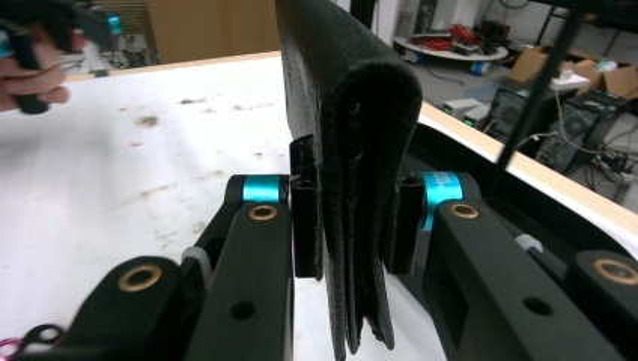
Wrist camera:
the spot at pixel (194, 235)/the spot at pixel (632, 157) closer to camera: spot at pixel (194, 235)
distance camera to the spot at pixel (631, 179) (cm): 150.6
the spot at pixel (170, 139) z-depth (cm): 37.2
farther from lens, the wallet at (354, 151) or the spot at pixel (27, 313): spot at pixel (27, 313)
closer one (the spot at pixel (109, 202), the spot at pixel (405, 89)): spot at pixel (405, 89)
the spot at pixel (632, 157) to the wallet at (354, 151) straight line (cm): 214.4
